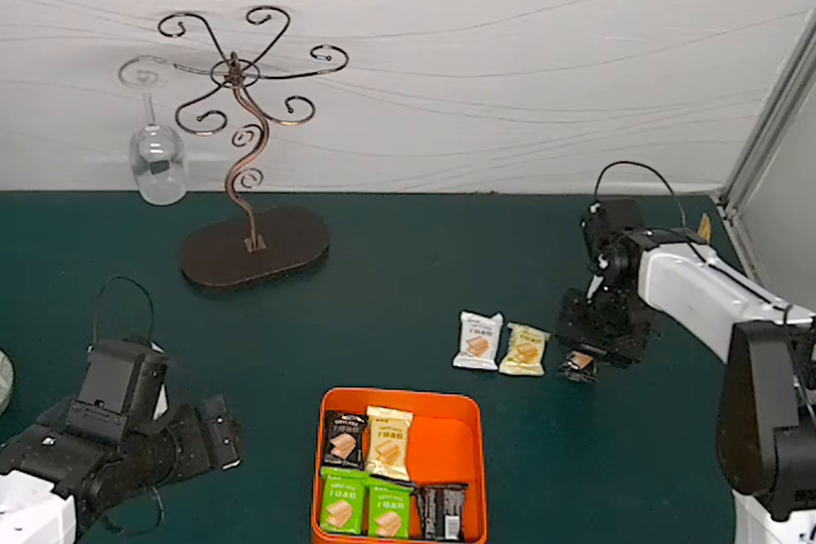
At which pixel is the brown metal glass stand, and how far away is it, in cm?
(287, 246), 116.2 cm
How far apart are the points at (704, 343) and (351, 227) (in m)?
0.586
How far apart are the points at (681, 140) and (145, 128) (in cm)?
79.3
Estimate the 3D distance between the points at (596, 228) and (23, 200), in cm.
84.0
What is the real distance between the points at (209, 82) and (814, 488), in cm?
68.7
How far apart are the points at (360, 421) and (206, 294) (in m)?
0.297
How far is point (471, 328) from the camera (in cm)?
107.1
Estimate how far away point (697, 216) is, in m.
1.214
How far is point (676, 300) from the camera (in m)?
0.709
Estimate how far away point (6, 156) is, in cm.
120.6
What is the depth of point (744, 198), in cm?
124.9
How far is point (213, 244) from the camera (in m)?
1.160
